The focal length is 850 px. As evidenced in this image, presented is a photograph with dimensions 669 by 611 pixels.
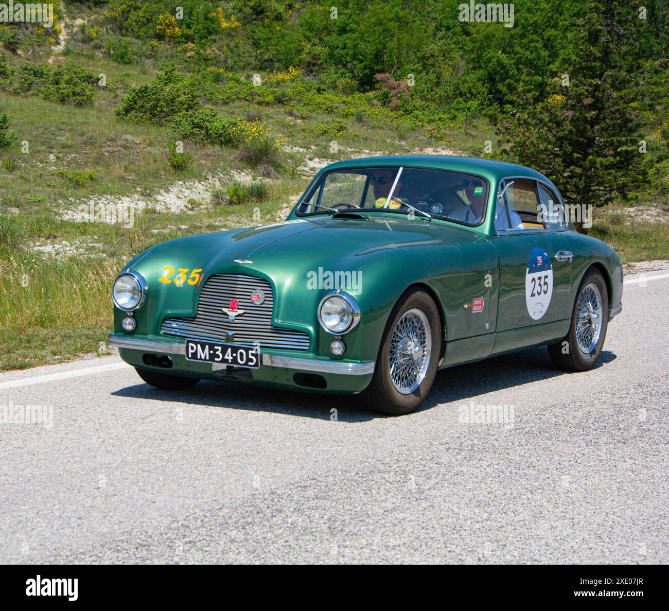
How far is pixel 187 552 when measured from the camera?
3.25 meters

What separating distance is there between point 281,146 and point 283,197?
6952 mm

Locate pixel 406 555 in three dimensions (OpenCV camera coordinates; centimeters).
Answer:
(28, 96, 329)

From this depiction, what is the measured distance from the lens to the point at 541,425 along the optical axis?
5363 mm

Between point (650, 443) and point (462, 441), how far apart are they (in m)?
1.12

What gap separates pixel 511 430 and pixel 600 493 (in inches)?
45.2

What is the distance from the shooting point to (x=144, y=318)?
563 cm

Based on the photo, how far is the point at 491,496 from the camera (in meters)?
4.02

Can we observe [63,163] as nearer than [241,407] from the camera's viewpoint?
No

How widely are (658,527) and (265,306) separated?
257cm

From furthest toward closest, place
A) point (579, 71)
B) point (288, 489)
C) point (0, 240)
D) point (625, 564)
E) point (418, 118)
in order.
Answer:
point (418, 118) → point (579, 71) → point (0, 240) → point (288, 489) → point (625, 564)

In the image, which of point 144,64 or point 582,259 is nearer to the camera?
point 582,259

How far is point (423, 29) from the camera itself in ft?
177

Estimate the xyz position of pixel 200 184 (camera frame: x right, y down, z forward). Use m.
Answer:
(-3.55, -3.23, 22.66)

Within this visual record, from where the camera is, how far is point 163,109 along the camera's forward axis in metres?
27.2

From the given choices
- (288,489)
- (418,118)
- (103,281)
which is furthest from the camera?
(418,118)

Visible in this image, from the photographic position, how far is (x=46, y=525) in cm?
353

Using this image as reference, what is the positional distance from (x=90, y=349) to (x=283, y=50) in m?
45.0

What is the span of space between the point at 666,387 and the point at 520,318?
4.09 feet

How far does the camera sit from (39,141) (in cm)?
2334

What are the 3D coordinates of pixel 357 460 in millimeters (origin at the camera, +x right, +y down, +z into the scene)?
(123, 819, 4488)

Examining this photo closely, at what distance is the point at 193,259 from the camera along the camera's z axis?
5.66 metres

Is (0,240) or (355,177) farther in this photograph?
(0,240)
